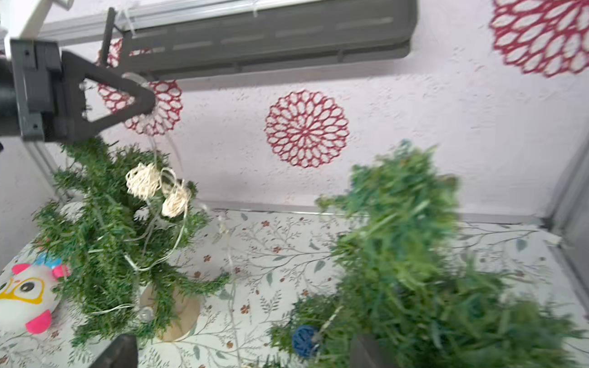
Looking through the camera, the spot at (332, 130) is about 63 cm away.
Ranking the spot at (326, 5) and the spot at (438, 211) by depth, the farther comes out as the spot at (326, 5).
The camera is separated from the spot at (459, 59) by 53 cm.
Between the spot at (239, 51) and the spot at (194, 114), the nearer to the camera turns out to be the spot at (239, 51).
